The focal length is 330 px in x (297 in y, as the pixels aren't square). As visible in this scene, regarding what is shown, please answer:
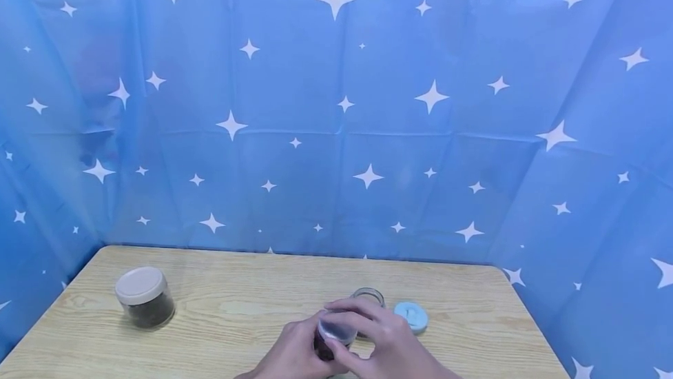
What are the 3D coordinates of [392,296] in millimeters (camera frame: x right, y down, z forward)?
(120, 255, 709)

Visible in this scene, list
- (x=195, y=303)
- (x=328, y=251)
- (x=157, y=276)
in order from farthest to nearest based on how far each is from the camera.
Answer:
(x=328, y=251) > (x=195, y=303) > (x=157, y=276)

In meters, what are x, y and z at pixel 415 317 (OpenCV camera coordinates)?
(0.152, 0.276, 0.642)

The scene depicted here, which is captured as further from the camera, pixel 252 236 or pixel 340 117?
pixel 252 236

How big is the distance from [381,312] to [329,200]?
0.348m

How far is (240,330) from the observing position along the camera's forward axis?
60.3 cm

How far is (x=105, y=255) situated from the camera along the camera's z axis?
73.3 cm

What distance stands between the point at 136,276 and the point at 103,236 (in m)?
0.281

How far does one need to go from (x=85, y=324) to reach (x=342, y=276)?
1.742 ft

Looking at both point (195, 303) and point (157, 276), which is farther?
point (195, 303)

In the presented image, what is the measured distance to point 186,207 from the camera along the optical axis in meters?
0.718

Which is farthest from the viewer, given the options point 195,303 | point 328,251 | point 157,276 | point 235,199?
point 328,251

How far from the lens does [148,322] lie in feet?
1.861

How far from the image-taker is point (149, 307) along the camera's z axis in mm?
554

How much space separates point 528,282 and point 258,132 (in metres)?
0.691

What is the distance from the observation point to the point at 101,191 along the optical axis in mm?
678

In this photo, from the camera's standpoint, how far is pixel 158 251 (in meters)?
0.764

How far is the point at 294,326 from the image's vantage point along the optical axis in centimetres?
46.1

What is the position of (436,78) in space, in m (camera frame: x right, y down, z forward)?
(0.175, -0.218, 0.606)

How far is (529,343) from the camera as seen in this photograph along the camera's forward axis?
0.652 meters

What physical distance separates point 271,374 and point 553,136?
0.644 metres

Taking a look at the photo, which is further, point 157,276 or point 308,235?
point 308,235

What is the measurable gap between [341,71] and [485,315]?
2.002 feet
